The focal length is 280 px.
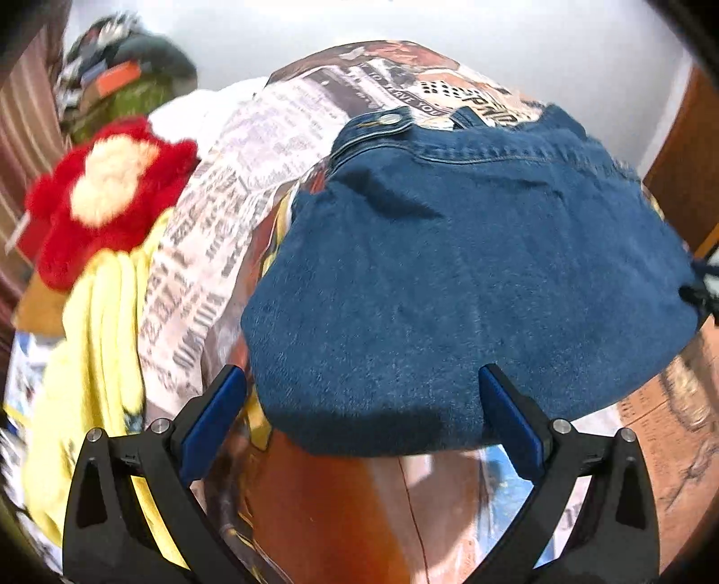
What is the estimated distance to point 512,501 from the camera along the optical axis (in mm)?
114

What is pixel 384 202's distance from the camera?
0.554ft

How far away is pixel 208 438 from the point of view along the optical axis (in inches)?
2.71

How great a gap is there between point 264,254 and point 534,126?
1.036ft

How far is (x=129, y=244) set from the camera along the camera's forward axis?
0.225 metres

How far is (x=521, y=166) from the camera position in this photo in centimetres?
18.3

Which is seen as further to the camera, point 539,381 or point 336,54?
point 336,54

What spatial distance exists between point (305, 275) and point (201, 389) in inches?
3.80

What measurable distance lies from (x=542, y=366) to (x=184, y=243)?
261mm

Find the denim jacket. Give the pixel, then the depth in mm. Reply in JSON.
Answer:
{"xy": [454, 279], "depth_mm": 140}

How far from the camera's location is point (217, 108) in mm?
347

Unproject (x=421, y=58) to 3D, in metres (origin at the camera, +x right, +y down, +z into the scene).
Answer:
(0.122, -0.470, 0.405)

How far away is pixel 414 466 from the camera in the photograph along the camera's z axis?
138mm

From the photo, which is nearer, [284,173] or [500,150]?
[500,150]

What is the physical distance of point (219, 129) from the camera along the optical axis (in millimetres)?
332

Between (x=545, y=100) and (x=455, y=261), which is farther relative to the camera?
(x=545, y=100)

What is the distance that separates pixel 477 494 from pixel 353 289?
147mm

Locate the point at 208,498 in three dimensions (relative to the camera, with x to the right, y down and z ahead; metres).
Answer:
(-0.105, 0.143, 0.125)
